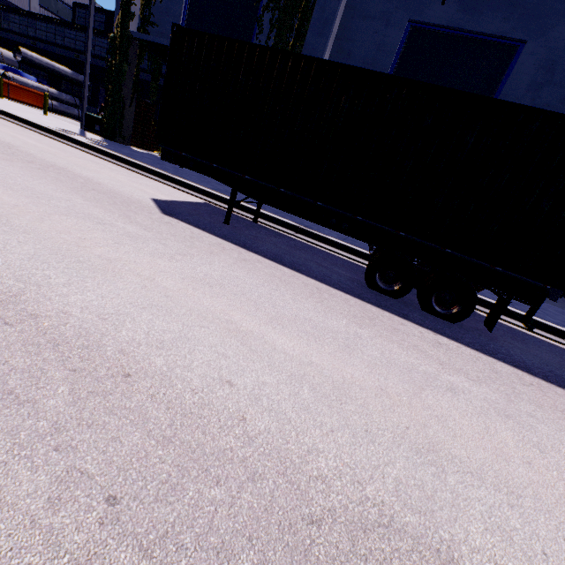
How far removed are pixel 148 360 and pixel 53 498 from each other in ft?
2.96

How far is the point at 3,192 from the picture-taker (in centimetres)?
400

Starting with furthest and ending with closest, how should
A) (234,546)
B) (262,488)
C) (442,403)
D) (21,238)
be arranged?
(21,238)
(442,403)
(262,488)
(234,546)

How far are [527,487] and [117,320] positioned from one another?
3.31 m

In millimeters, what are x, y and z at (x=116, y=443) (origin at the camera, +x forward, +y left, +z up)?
(1406, 824, -802)

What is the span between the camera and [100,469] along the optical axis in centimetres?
128

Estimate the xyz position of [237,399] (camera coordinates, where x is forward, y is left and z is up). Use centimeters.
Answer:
(192, 31, -79)

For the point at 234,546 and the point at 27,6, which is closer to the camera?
the point at 234,546

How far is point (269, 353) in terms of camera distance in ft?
8.28

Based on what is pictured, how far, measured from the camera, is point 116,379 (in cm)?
175

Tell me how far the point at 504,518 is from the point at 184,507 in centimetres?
191

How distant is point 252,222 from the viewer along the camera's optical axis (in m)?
8.07

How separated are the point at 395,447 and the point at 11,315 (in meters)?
2.82

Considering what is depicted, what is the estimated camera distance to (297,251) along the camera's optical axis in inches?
261

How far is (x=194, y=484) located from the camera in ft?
4.43

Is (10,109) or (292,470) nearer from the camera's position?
(292,470)

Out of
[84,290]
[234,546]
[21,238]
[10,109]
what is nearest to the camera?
[234,546]

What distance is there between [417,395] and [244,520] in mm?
1996

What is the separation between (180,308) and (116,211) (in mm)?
3266

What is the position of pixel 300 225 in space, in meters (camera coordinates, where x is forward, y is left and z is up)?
(8.65, -0.55, 1.74)

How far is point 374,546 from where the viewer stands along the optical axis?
135cm

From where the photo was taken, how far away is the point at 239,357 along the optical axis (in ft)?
7.68

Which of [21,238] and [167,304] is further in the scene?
[21,238]
